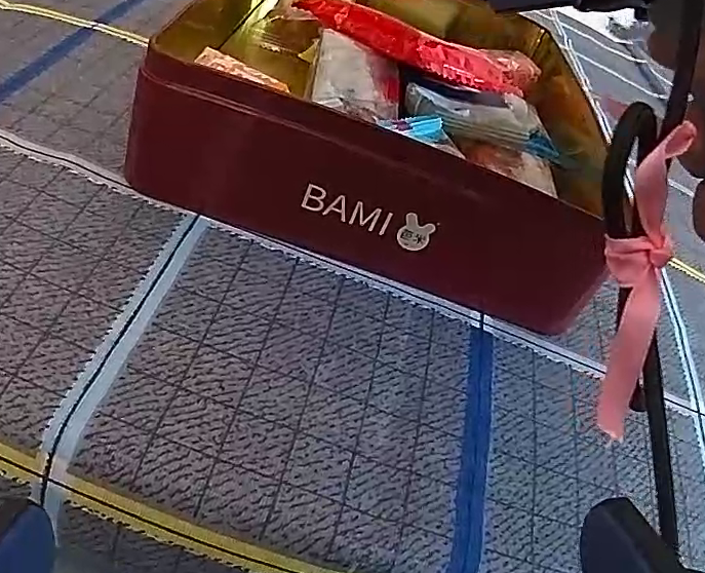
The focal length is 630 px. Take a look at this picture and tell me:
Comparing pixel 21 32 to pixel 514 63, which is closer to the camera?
pixel 21 32

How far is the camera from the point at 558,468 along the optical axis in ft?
0.602

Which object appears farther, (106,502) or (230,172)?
(230,172)

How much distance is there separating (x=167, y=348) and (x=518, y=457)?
0.108 metres

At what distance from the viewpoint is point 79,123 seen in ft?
0.740

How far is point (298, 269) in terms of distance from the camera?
207 millimetres

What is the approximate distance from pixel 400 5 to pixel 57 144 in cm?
25.1

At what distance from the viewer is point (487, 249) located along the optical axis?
206mm

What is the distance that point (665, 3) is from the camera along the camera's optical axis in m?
0.137

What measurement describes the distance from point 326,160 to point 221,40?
0.471 feet

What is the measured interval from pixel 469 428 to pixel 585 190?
5.13 inches

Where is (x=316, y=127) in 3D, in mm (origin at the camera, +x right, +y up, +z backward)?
(-10, 47, -185)

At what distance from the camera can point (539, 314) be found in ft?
0.727

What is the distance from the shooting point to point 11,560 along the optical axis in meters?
0.080

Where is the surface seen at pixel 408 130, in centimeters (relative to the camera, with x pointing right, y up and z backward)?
(2.1, 5.6, -22.3)

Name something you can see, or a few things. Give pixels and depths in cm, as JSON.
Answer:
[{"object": "gold-lined red metal tin", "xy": [221, 142], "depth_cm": 19.2}]

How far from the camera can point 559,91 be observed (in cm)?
32.3

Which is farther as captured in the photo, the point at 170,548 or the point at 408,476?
the point at 408,476
